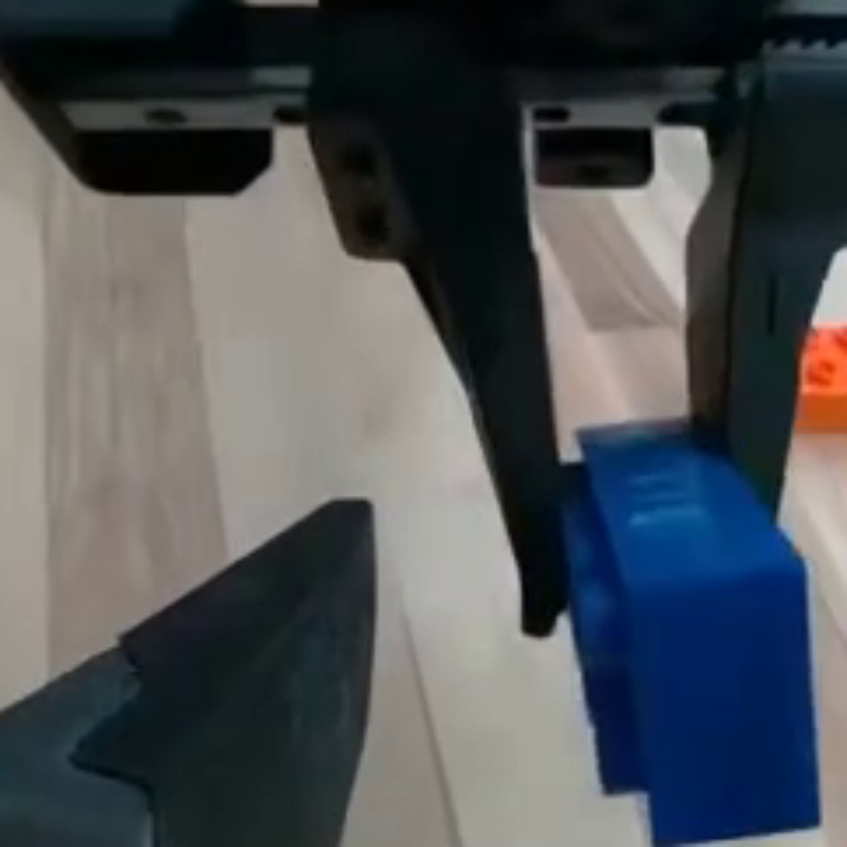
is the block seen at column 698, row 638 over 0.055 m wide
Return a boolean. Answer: False
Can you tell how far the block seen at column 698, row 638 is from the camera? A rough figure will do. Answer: 12 cm
